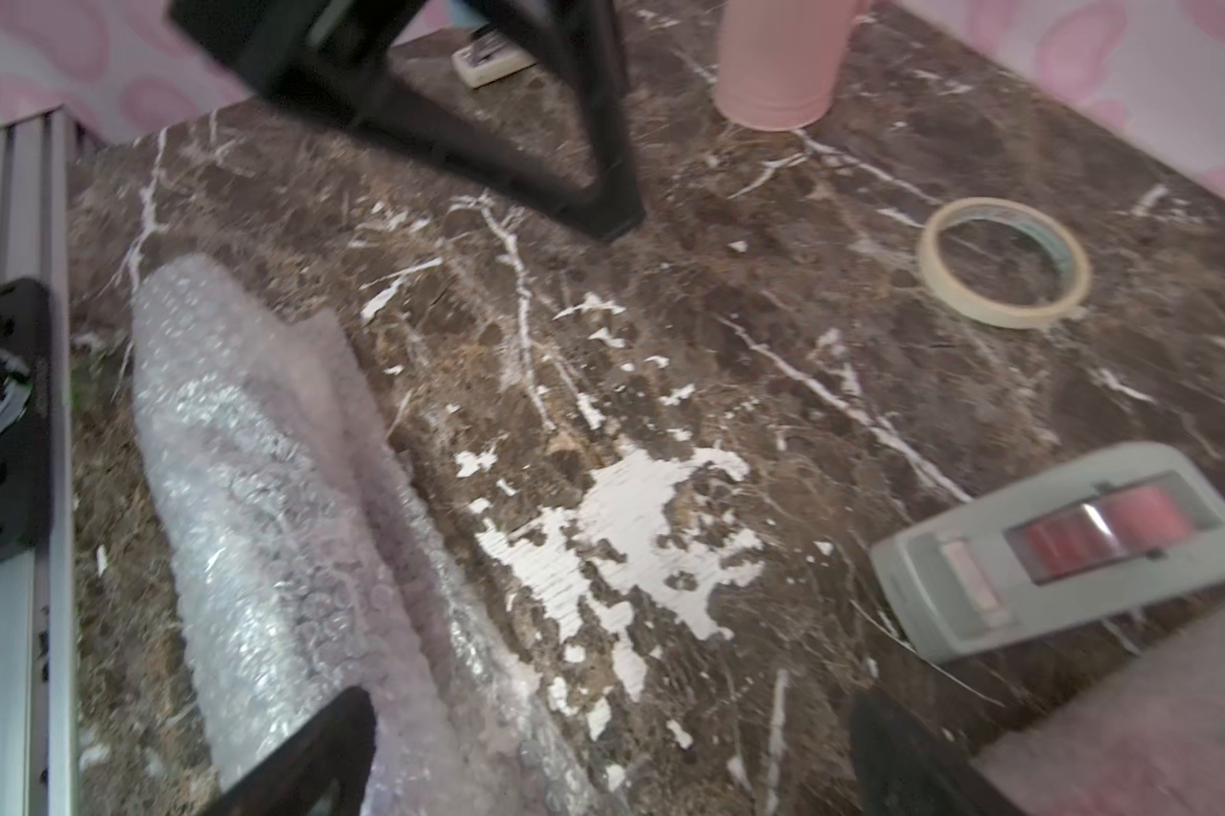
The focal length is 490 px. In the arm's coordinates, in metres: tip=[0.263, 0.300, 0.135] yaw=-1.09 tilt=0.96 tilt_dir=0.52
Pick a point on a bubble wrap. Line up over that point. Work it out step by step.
Bubble wrap: at (325, 599)
Going straight down, the gripper lands at: (629, 716)
Gap right in the picture ~ -0.112 m
Gap up in the picture ~ 0.035 m
Picture right, in the arm's axes = (cos(yaw), sin(yaw)) = (cos(-1.09), sin(-1.09)) = (0.462, -0.887)
Picture up, in the arm's axes = (-sin(yaw), cos(yaw)) = (0.887, 0.462)
Move = gap right * picture right + gap up * picture up = -0.112 * (0.462, -0.887) + 0.035 * (0.887, 0.462) = (-0.021, 0.116) m
New position = tip + move = (0.263, 0.300) + (-0.021, 0.116) = (0.242, 0.416) m
Distance to move = sqrt((-0.021)**2 + 0.116**2) = 0.118 m
Lined up to begin with (within 0.02 m)? 0.118 >= 0.02, so no
